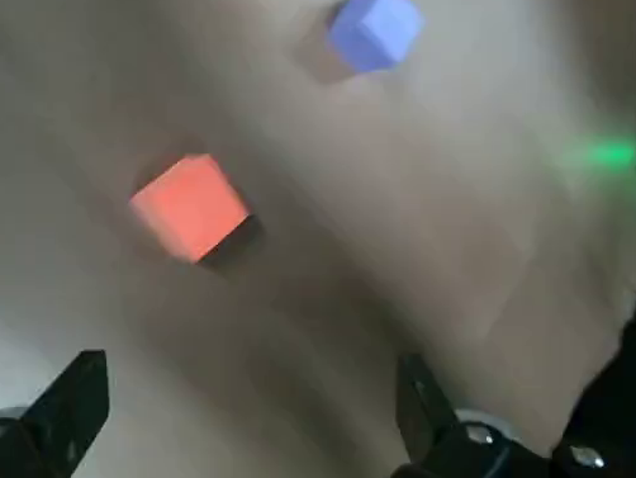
[INFO] left or right from the fingertips to the purple foam cube block @ column 375, row 28: Right.
[INFO] Hand cam up/down from the gripper's centerline for the purple foam cube block @ column 375, row 28: Up.
[INFO] side shift to align with the orange block @ column 190, row 206: 0.066 metres to the left.
[INFO] the purple foam cube block @ column 375, row 28 forward distance from tips along the gripper's pointing direction: 0.340 metres.
[INFO] gripper advance to level with the orange block @ column 190, row 206: 0.231 metres.
